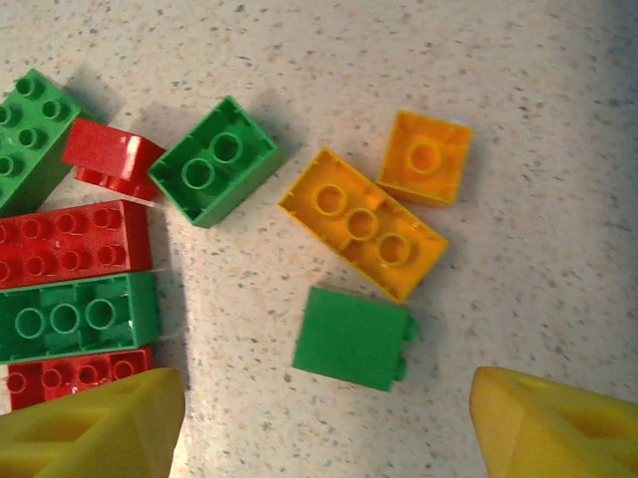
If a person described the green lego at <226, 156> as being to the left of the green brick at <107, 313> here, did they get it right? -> No.
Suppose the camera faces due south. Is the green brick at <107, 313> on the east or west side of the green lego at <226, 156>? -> East.
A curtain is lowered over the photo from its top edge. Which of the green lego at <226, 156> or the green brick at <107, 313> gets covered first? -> The green lego.
